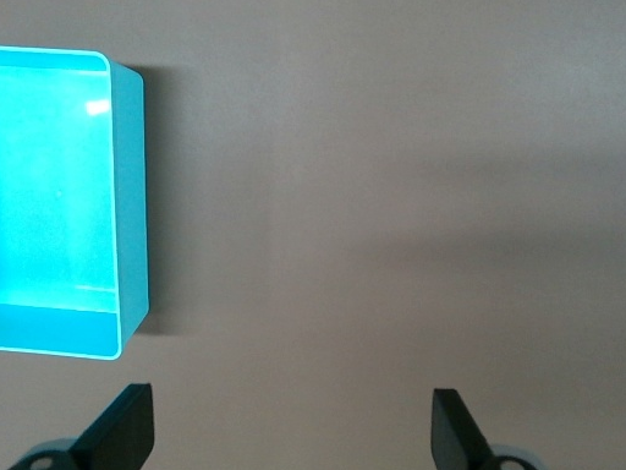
viewer distance to pixel (269, 203) (cm):
57.6
pixel (138, 409) depth value (cm):
14.0
pixel (600, 132) distance to camera (cm):
53.3
pixel (566, 342) depth value (cm):
59.2
